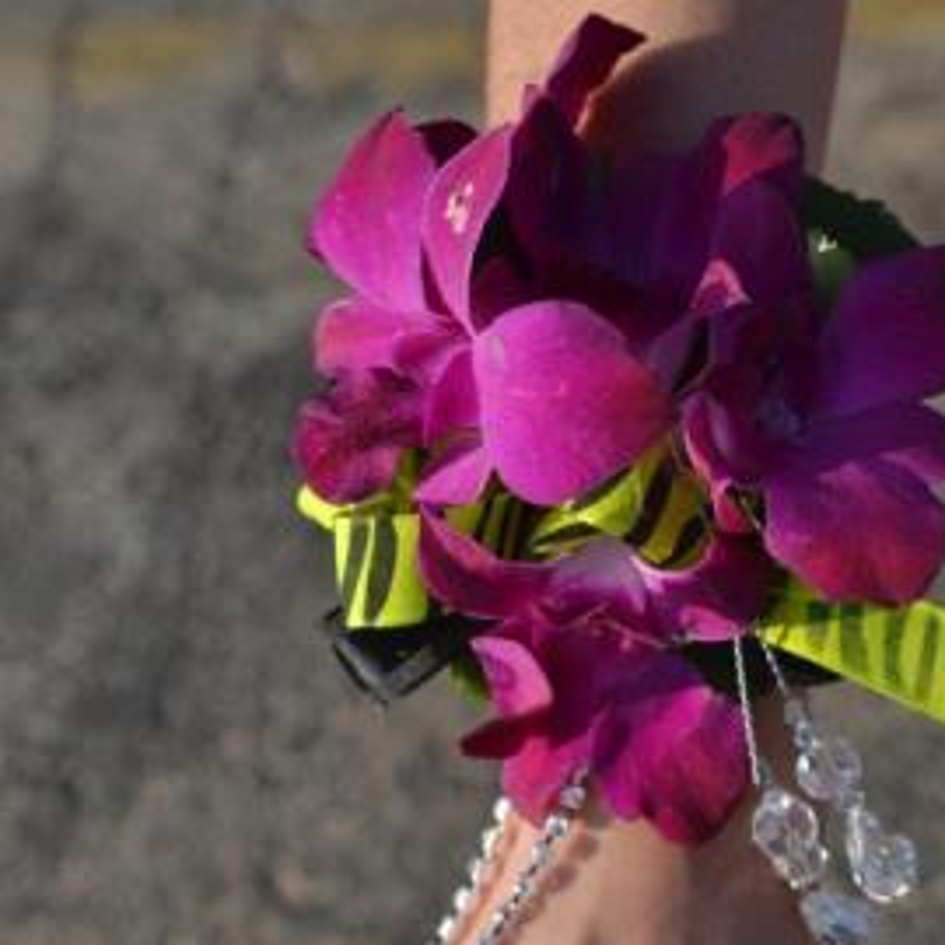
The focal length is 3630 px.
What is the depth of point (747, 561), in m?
0.567
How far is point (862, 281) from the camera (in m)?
0.572
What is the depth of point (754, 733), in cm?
59.4
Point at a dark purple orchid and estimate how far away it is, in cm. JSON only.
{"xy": [855, 418], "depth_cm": 56.3}
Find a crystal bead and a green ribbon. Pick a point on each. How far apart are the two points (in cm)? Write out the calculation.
Crystal bead: at (880, 859), depth ~ 61.2 cm
Green ribbon: at (670, 537), depth ~ 57.0 cm
Difference in the image plane ~ 6.3 cm
Depth difference = 61.2 - 57.0 = 4.2 cm
Distance = sqrt(difference in the image plane**2 + depth difference**2) = sqrt(6.3**2 + 4.2**2) = 7.6 cm
